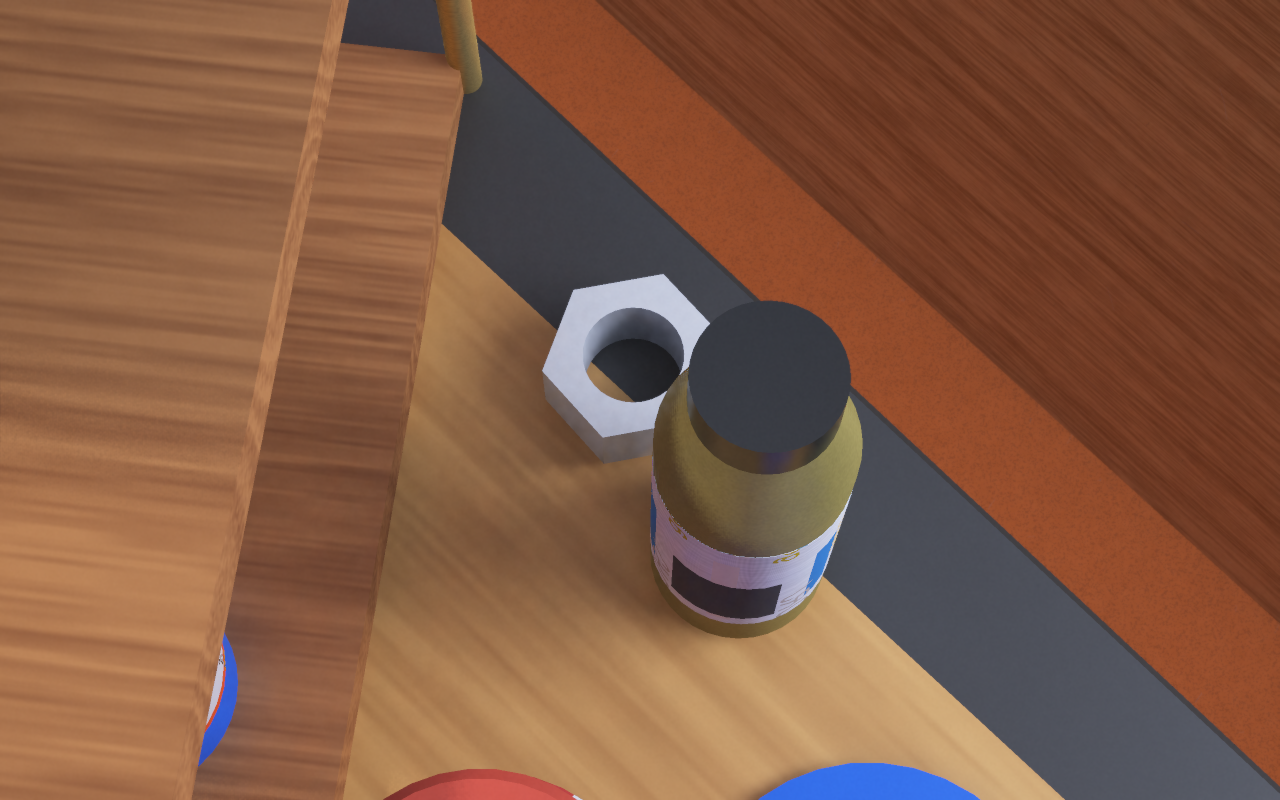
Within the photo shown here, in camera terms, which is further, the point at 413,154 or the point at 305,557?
the point at 413,154

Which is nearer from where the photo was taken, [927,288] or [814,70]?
[814,70]

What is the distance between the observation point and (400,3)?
53.4 cm

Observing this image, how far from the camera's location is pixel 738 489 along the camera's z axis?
38.3 cm

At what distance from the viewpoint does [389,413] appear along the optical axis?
18.97 inches

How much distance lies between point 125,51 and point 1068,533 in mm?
1051

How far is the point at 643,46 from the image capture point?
4.732ft

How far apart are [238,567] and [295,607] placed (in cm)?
1.7

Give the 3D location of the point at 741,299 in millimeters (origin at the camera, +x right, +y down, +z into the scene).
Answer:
(26, -25, 506)

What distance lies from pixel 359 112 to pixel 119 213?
17.7 cm

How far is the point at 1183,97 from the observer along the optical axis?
96.3cm

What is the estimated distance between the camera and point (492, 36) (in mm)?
1445

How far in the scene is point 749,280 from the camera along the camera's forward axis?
138.0 cm

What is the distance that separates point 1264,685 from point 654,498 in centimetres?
96.3

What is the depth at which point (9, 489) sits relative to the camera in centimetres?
32.1

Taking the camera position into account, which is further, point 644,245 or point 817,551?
point 644,245

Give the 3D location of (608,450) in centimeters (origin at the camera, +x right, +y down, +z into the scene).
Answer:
(-0.8, 1.2, 48.1)
